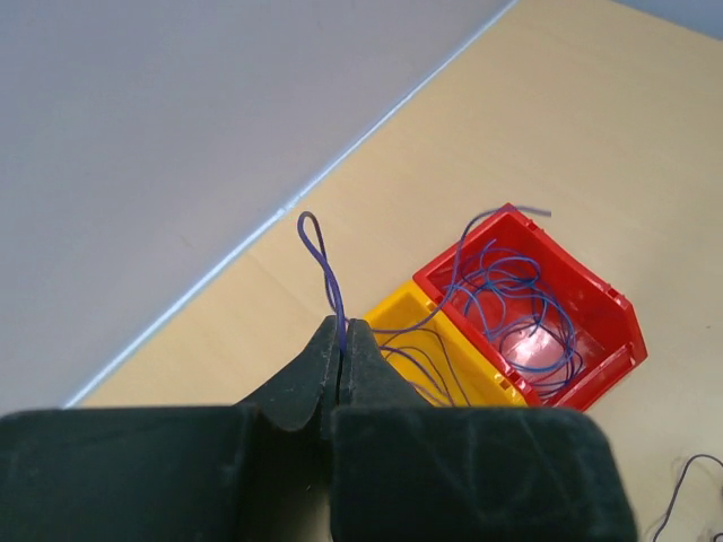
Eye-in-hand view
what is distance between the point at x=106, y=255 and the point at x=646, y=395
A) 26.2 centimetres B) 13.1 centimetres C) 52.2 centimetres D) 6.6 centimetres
C
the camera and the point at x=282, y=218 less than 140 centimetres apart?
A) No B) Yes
B
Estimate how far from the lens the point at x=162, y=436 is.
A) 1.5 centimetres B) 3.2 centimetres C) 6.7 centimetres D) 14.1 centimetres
B
